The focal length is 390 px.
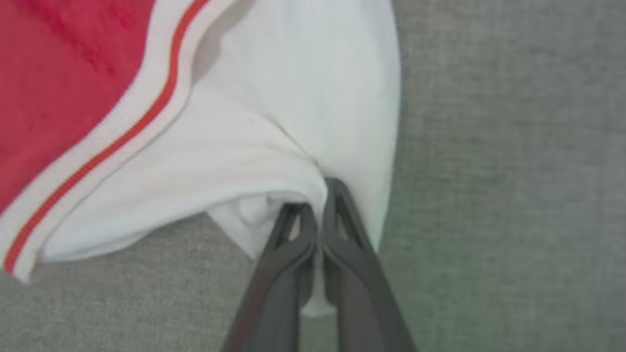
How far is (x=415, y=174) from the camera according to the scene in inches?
4.48

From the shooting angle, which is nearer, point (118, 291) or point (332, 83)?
point (332, 83)

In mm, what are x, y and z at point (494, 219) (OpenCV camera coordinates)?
(52, 12, 111)

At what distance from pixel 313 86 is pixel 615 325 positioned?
0.11 metres

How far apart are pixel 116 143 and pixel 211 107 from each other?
29mm

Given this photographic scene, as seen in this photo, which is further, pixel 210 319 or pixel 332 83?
pixel 210 319

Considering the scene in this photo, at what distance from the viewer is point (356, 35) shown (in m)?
0.10

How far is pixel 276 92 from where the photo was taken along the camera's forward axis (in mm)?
104

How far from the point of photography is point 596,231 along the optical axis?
108mm

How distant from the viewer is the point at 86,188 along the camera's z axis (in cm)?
11.1

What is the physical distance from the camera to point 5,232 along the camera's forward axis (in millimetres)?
112

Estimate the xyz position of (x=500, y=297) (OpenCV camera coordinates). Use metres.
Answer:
(0.054, 0.035, 0.111)

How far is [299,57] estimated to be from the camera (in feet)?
0.33

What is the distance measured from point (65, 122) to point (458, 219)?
0.12 meters

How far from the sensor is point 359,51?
0.320 feet
